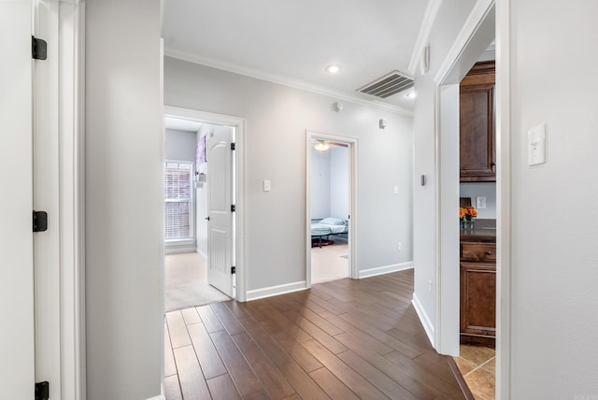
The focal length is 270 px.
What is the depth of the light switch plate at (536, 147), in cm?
85.9
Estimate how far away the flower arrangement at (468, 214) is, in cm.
241.8
